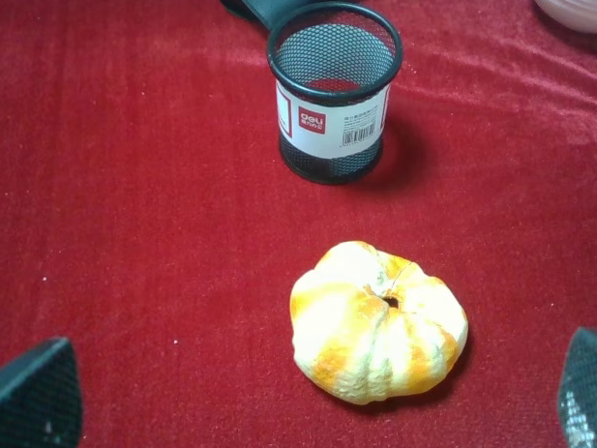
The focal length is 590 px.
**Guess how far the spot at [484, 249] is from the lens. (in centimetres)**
42.2 centimetres

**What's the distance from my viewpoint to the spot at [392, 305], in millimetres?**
396 millimetres

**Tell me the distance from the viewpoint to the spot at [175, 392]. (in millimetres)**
370 millimetres

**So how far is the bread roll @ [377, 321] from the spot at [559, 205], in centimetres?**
19.2 centimetres

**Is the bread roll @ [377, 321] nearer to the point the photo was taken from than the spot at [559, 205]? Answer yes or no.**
yes

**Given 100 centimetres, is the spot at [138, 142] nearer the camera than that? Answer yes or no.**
yes

